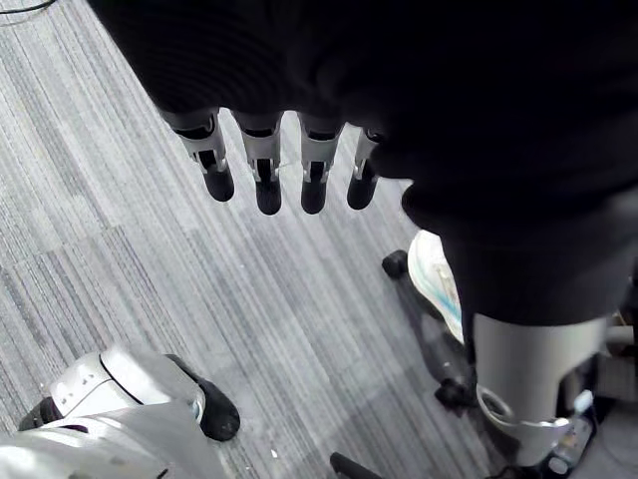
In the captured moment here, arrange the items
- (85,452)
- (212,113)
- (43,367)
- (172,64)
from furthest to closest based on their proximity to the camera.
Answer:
(43,367)
(85,452)
(212,113)
(172,64)

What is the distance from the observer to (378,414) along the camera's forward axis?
622 millimetres

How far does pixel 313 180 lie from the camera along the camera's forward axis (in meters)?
0.162

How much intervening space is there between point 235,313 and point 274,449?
25.6 centimetres

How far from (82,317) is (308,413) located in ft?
1.405

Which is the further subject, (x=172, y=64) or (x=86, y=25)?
(x=86, y=25)

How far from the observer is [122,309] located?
0.516 metres

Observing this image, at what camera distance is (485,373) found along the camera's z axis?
82 millimetres

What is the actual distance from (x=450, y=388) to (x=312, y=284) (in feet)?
1.250

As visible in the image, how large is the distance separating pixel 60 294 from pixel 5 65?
0.421 meters

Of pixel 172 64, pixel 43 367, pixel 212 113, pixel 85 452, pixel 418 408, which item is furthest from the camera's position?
pixel 418 408

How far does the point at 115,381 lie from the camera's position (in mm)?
252

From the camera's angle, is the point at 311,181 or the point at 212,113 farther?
the point at 311,181

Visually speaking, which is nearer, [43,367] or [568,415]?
[568,415]

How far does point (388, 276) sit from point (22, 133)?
0.736 m

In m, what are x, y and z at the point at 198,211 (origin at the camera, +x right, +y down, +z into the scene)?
(-0.244, -0.074, 0.581)

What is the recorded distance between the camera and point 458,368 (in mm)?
701

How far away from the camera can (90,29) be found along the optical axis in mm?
572

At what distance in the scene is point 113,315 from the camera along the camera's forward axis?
1.678 feet

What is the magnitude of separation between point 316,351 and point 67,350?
1.366 ft

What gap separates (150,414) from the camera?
226 mm

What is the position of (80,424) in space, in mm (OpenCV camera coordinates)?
(-151, 108, 185)

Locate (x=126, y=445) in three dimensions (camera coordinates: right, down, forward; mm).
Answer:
(-122, 120, 184)
